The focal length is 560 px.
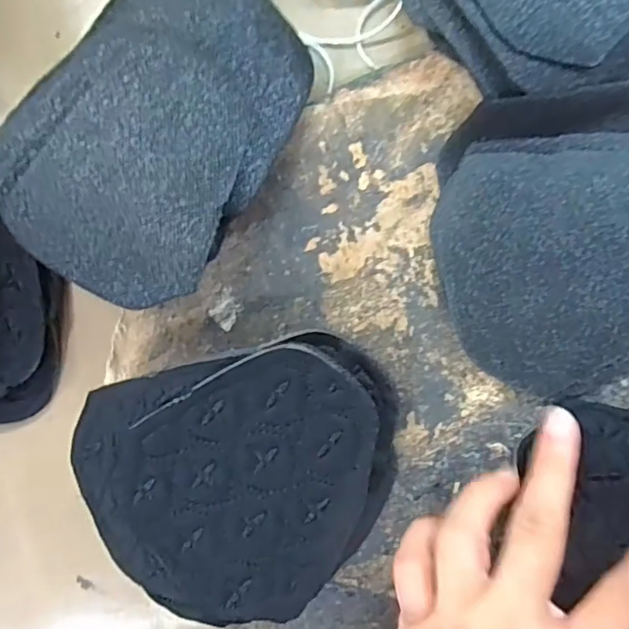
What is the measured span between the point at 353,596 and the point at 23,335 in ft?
0.660

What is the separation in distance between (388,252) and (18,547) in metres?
0.242

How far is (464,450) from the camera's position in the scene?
24.7 centimetres

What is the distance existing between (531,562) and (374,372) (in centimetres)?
9.4

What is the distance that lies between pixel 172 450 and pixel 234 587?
61mm

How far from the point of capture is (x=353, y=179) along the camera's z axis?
0.842ft

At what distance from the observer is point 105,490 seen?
0.815 ft

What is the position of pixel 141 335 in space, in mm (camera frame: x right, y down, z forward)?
(-81, 10, 271)

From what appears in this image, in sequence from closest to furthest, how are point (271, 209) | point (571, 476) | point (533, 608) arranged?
point (533, 608), point (571, 476), point (271, 209)

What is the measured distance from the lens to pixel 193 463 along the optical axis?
23.3 centimetres

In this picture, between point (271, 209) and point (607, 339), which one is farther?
point (271, 209)

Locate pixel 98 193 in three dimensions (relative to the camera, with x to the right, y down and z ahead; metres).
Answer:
(-0.085, -0.048, 0.229)

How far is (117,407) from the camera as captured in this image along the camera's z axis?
0.799ft

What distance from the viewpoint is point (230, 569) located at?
0.753 feet

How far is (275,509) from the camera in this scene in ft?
0.749

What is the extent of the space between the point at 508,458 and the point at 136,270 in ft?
0.578

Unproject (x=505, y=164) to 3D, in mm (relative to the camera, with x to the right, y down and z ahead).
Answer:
(82, -64, 238)

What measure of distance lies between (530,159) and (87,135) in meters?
0.183

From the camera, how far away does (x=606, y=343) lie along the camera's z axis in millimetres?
231

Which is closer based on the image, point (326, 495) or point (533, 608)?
point (533, 608)

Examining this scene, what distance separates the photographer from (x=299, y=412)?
22.5 centimetres

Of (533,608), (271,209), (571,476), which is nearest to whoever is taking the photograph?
(533,608)

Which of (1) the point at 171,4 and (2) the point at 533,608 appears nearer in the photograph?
(2) the point at 533,608
